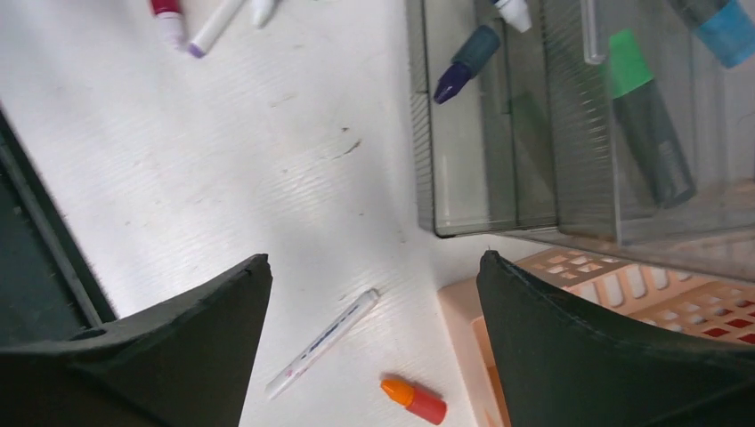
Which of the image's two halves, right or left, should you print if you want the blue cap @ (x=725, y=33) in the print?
right

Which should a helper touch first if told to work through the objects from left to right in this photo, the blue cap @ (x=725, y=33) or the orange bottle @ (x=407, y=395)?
the orange bottle

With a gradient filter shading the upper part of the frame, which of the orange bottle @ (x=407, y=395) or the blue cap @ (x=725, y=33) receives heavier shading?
the blue cap

